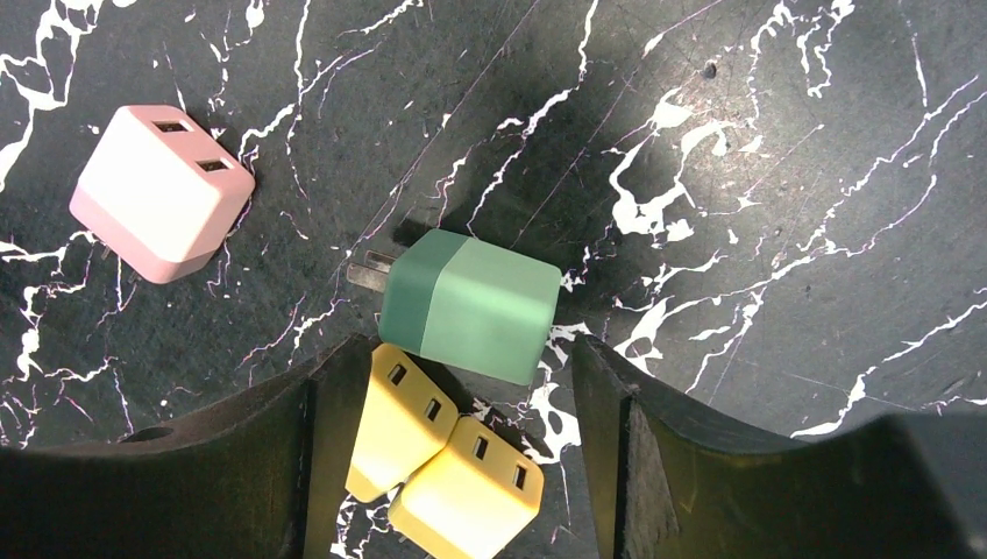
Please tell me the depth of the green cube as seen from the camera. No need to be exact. It's roughly 5 in from the lens.
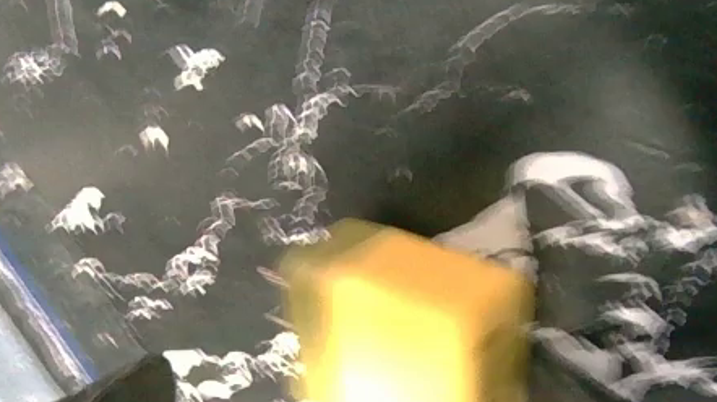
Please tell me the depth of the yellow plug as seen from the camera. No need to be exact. It's roughly 5 in from the lens.
